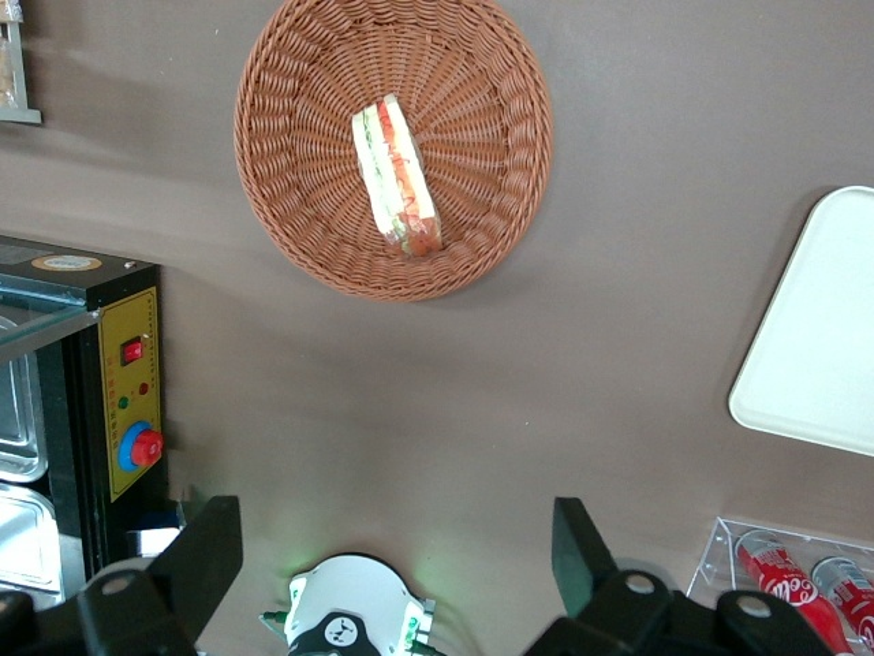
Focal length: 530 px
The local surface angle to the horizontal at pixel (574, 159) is 0°.
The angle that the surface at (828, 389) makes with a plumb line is 90°.
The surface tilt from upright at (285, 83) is 35°.
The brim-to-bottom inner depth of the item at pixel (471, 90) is 4.8 cm.
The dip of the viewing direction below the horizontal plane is 70°.
